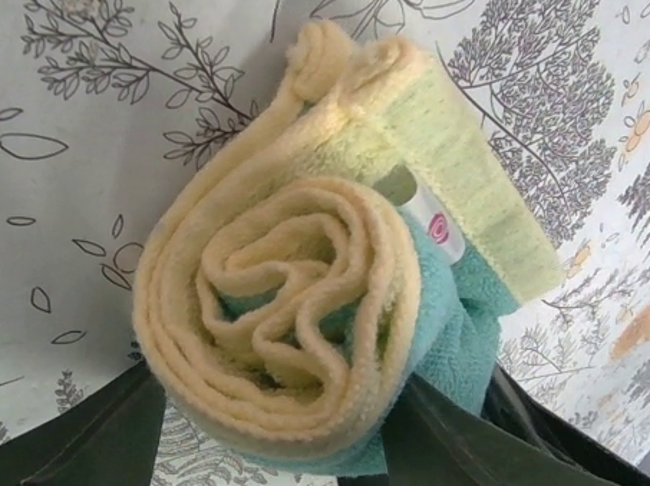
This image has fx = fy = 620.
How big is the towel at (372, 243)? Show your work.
Physical size: about 8.4 cm
Endpoints: (224, 442), (470, 113)
Apparent size = sqrt((470 - 224)^2 + (442 - 113)^2) = 411 px
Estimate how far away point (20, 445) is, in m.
0.09
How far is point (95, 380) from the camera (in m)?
0.14
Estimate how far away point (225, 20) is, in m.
0.11
